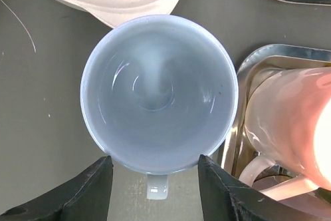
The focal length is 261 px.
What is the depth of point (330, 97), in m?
0.15
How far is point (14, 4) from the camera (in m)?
0.21
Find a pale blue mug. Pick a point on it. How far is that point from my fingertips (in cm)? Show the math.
Where the fingertips would meet: at (154, 163), depth ≈ 14.9 cm
Pale blue mug: at (159, 96), depth ≈ 19.7 cm
Ahead = object depth − fingertip depth = 19.7 − 14.9 = 4.8 cm
Right of the fingertips ≈ 0.4 cm
Down from the fingertips ≈ -4.4 cm
Distance = √(ahead² + right² + down²) = √(4.8² + 0.4² + (-4.4)²) = 6.5 cm
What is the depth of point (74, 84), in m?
0.23
